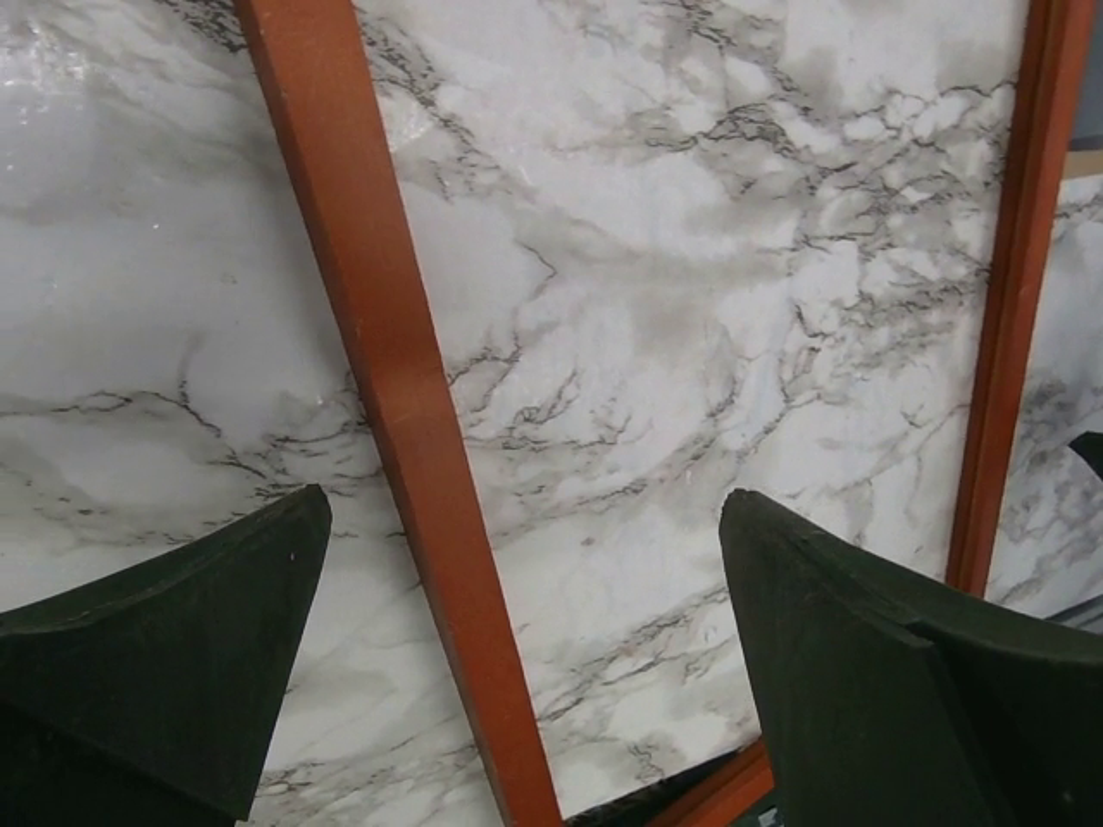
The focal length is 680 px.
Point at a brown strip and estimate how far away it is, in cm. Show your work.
Position in the image: (1005, 336)
Edges: (987, 290), (1038, 298)
Span in pixels = √((1038 - 987)² + (298 - 290)²) = 52 px
Actual span ≈ 2.8 cm
Distance = focal length × actual span / span in pixels = 680 × 2.8 / 52 = 36.6 cm
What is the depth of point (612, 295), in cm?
22.7
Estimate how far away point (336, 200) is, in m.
0.158
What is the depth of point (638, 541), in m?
0.275
